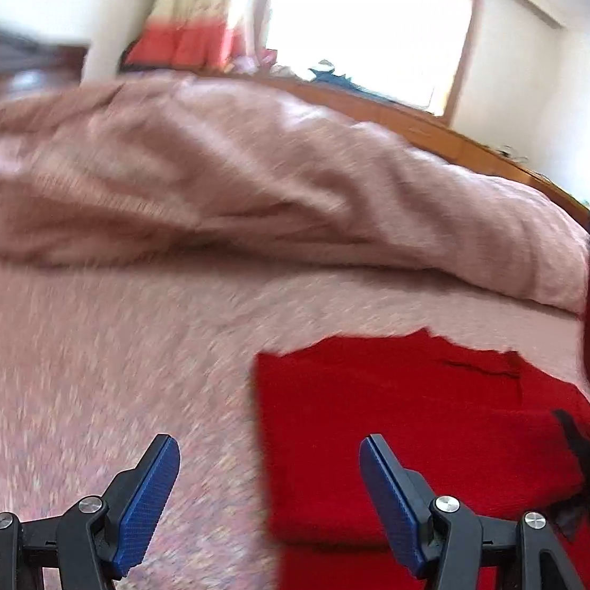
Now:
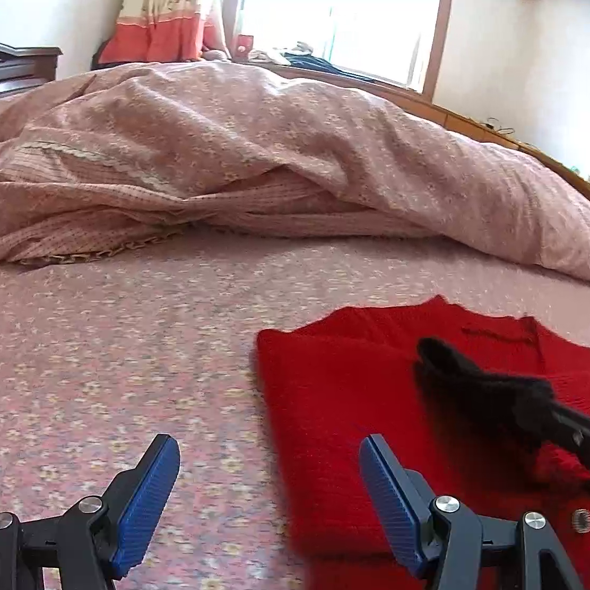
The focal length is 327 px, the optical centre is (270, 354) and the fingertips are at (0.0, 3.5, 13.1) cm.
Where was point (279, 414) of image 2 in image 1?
[270, 422]
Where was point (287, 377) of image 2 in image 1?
[281, 392]
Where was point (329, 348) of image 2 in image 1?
[320, 370]
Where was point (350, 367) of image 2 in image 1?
[335, 388]
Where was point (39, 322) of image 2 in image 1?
[62, 322]
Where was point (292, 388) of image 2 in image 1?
[284, 402]
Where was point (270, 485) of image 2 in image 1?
[258, 481]
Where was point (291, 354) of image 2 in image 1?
[285, 373]
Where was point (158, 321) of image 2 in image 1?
[171, 332]
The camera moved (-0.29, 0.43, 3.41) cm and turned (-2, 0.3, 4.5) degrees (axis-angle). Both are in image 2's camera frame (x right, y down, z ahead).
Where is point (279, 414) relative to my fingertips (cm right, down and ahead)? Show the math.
Same point in image 1: (270, 422)
Lens distortion: small
With the camera's turn undone = (270, 422) rotated by (2, -0.3, -4.5) degrees = (273, 410)
Shift in x = 273 − 279 = -6 px, too small to triangulate
Estimated depth ≈ 18.2 cm
Right of the camera = (x − centre x) × depth ÷ focal length = (279 − 270) × 18.2 ÷ 327 = 0.5 cm
Down from the camera = (y − centre y) × depth ÷ focal length = (414 − 354) × 18.2 ÷ 327 = 3.3 cm
Offset = (right, down, depth) − fingertips = (0.5, 3.3, 18.2) − (0.0, 3.5, 13.1) = (0.5, -0.2, 5.1) cm
Is that point where the fingertips would close? no
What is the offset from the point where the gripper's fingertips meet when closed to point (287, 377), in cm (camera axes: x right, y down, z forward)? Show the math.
Same point in image 1: (281, 392)
Lens distortion: small
With the camera's turn undone = (281, 392) rotated by (2, -0.3, -4.5) degrees = (282, 380)
Shift in x = 282 − 287 = -5 px, too small to triangulate
Estimated depth ≈ 19.4 cm
Right of the camera = (x − centre x) × depth ÷ focal length = (287 − 270) × 19.4 ÷ 327 = 1.0 cm
Down from the camera = (y − centre y) × depth ÷ focal length = (377 − 354) × 19.4 ÷ 327 = 1.4 cm
Offset = (right, down, depth) − fingertips = (1.0, 1.4, 19.4) − (0.0, 3.5, 13.1) = (1.0, -2.1, 6.3) cm
Is that point where the fingertips would close? no
